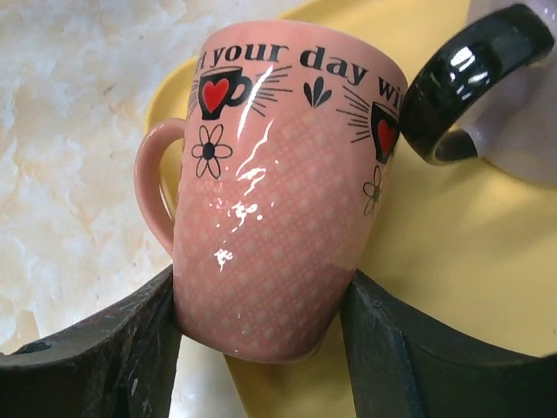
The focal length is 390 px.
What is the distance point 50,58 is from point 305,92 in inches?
7.34

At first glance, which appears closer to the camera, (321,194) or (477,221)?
(321,194)

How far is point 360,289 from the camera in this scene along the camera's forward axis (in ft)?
0.394

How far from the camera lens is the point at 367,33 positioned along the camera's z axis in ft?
0.606

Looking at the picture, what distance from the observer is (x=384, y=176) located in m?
0.111

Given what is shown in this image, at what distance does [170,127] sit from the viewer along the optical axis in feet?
0.465

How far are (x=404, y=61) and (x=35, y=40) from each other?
202mm

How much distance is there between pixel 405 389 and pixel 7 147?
0.219 m

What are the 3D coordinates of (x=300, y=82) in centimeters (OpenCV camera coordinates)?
(0.5, -3.1, 9.7)

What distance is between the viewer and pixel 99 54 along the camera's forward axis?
211 mm

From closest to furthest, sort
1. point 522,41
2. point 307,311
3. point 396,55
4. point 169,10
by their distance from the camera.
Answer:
1. point 522,41
2. point 307,311
3. point 396,55
4. point 169,10

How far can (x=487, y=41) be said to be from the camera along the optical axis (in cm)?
8.5

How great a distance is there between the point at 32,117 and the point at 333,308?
0.189 m

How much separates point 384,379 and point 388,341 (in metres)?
0.011

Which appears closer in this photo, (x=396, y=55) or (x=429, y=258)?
(x=429, y=258)

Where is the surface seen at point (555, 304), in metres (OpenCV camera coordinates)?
(0.099, 0.034, 0.137)

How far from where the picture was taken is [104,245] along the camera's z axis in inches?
6.93

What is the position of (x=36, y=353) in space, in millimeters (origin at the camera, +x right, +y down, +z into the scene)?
(-45, 27, 70)

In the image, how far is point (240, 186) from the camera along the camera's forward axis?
9.8 centimetres

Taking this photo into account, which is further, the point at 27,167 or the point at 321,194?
the point at 27,167

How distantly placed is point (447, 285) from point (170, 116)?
14.1cm

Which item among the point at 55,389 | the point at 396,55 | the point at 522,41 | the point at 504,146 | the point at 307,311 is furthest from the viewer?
the point at 396,55

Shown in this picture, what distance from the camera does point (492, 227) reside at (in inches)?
5.86
